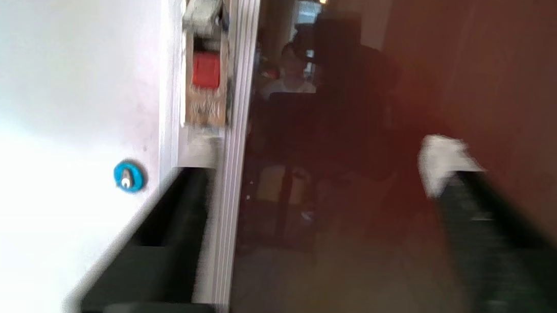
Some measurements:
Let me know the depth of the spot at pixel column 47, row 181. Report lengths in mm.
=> 530 millimetres
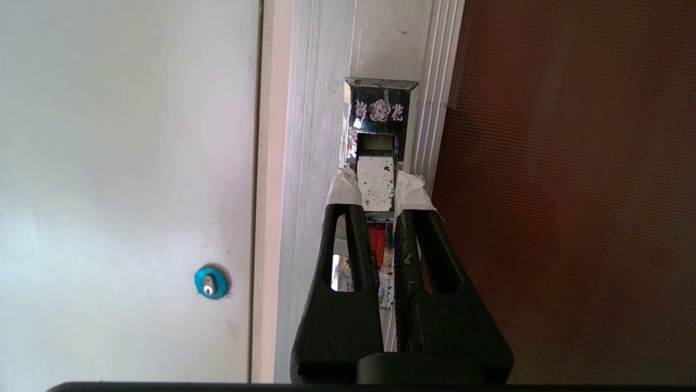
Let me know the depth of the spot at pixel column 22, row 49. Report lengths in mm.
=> 386 millimetres
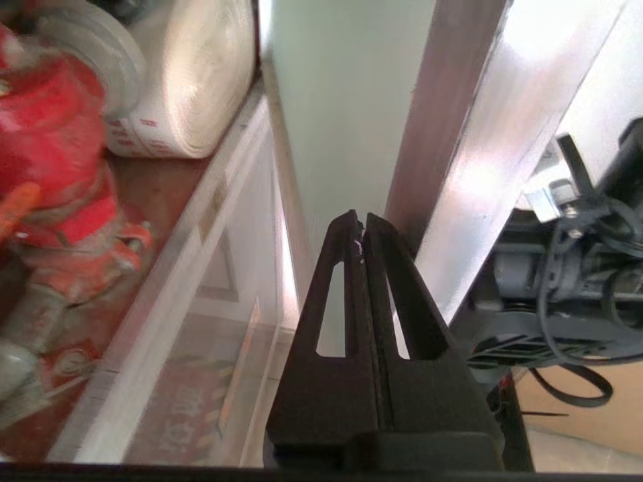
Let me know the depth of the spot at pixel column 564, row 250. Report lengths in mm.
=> 305 millimetres
